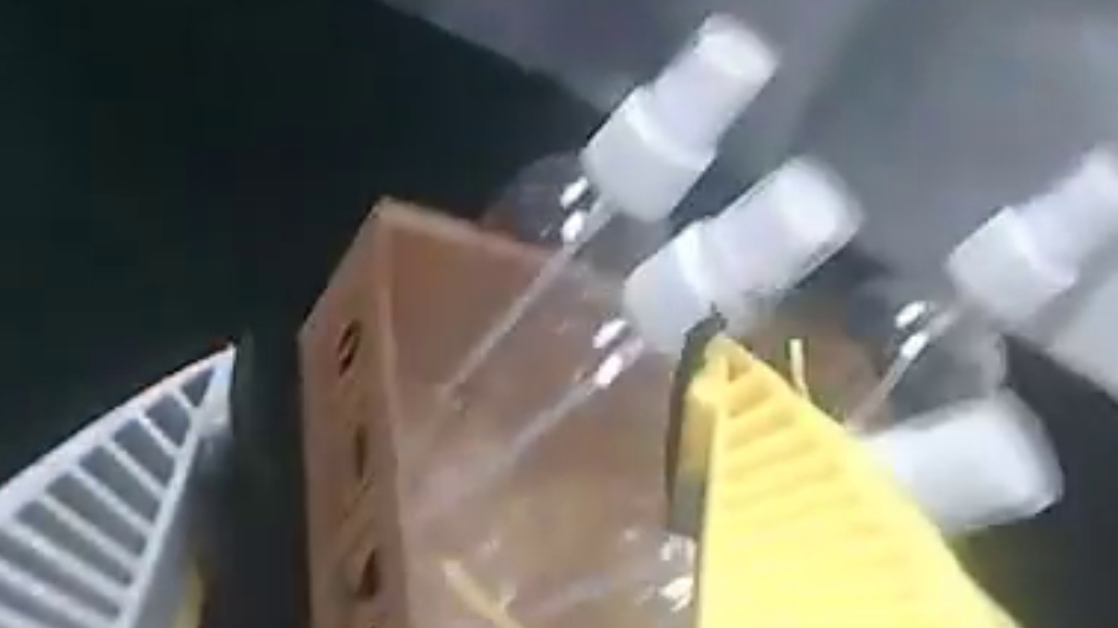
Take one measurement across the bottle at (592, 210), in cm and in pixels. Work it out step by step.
Physical size ≈ 2.5 cm
Opposite edges: (548, 161), (622, 244)
Apparent size = √((622 − 548)² + (244 − 161)²) = 111 px
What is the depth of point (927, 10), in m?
0.48
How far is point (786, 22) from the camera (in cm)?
48.6
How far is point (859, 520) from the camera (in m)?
0.10
